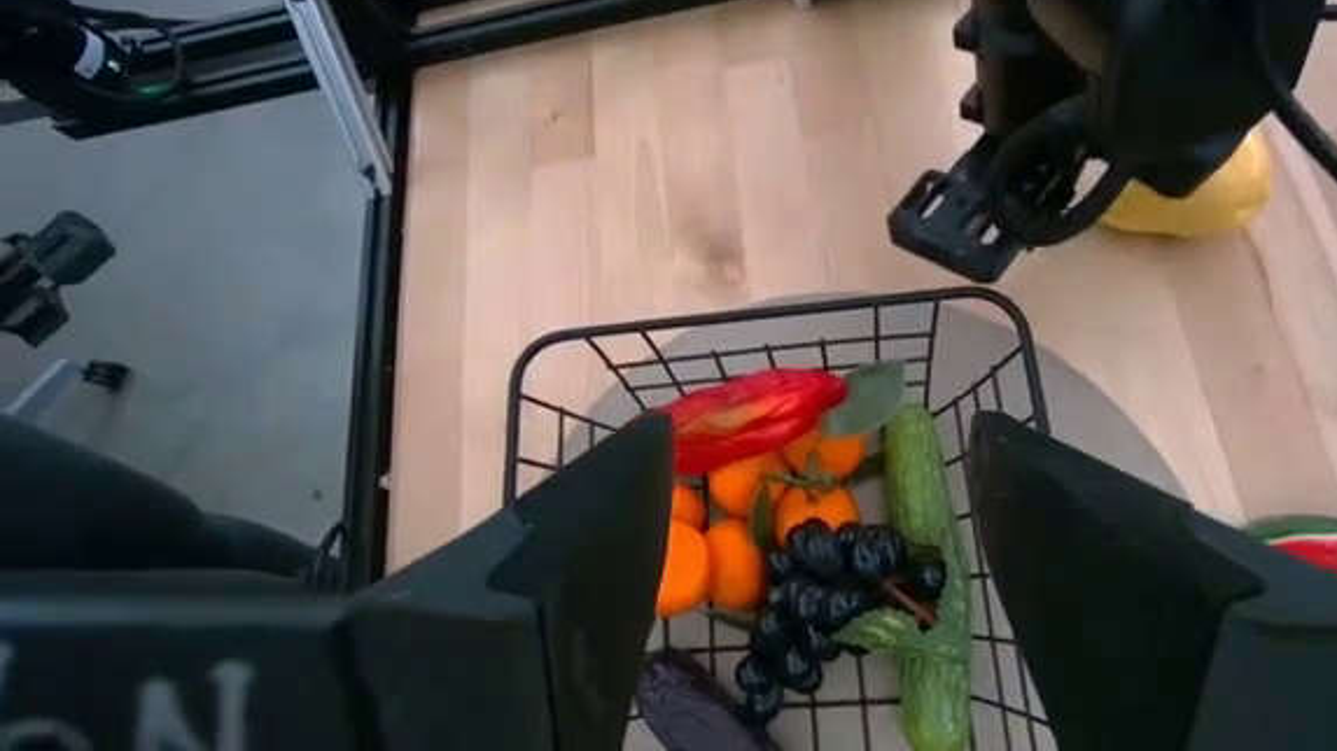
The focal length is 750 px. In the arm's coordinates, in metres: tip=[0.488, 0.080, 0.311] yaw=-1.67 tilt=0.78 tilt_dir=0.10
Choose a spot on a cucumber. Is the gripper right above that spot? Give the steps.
Cucumber: at (920, 504)
Spot straight below the gripper: (862, 579)
Error right in the picture: about 0.029 m
Error up in the picture: about 0.038 m
Picture right, in the arm's axes = (cos(yaw), sin(yaw)) = (cos(-1.67), sin(-1.67)) = (-0.099, -0.995)
Picture up, in the arm's axes = (-sin(yaw), cos(yaw)) = (0.995, -0.099)
Move = error right * picture right + error up * picture up = 0.029 * (-0.099, -0.995) + 0.038 * (0.995, -0.099) = (0.035, -0.033) m
New position = tip + move = (0.488, 0.080) + (0.035, -0.033) = (0.523, 0.047) m
Length of the move = sqrt(0.035^2 + (-0.033)^2) = 0.048 m
Lined up (within 0.02 m)? 0.048 >= 0.02, so no
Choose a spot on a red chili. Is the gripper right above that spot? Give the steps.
Red chili: at (752, 406)
Spot straight below the gripper: (862, 579)
Error right in the picture: about -0.047 m
Error up in the picture: about 0.079 m
Picture right, in the arm's axes = (cos(yaw), sin(yaw)) = (cos(-1.67), sin(-1.67)) = (-0.099, -0.995)
Picture up, in the arm's axes = (-sin(yaw), cos(yaw)) = (0.995, -0.099)
Move = error right * picture right + error up * picture up = -0.047 * (-0.099, -0.995) + 0.079 * (0.995, -0.099) = (0.083, 0.039) m
New position = tip + move = (0.488, 0.080) + (0.083, 0.039) = (0.571, 0.119) m
Length of the move = sqrt(0.083^2 + 0.039^2) = 0.092 m
Lined up (within 0.02 m)? 0.092 >= 0.02, so no
